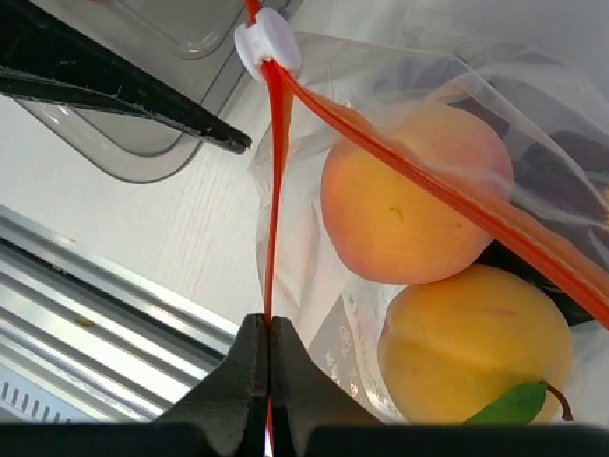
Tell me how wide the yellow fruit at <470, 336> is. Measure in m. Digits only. 0.051
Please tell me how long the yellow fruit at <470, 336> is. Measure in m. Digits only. 0.078
